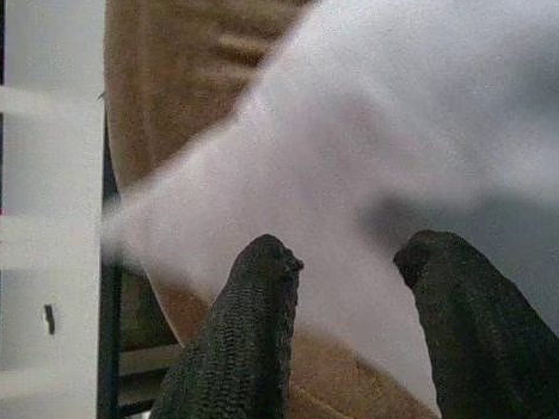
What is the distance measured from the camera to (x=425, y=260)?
3.54 inches

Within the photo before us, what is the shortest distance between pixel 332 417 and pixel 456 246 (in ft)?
1.068

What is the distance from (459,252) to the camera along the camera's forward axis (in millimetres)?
84

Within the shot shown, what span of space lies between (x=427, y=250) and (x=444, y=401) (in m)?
0.029

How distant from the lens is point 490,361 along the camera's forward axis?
0.211ft

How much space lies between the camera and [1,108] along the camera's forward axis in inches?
44.47

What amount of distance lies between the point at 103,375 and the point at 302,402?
278 millimetres

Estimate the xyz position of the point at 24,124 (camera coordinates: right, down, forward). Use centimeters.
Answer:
(-45.2, -15.0, 90.4)

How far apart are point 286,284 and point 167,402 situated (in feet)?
0.101

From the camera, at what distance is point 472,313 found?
7.0cm

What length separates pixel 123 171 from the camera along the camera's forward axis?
0.493 metres

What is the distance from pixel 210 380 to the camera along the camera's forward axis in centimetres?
6.3

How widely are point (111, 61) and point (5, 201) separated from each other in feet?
2.212

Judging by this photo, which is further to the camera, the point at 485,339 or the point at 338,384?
the point at 338,384

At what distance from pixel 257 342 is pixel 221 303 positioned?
0.45 inches

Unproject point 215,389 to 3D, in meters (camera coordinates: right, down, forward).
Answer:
(-0.008, 0.023, 0.062)

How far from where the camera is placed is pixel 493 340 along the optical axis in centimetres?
6.6

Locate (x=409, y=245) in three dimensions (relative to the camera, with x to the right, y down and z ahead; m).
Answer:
(0.027, 0.008, 0.098)

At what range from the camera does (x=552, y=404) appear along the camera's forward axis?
0.190 feet
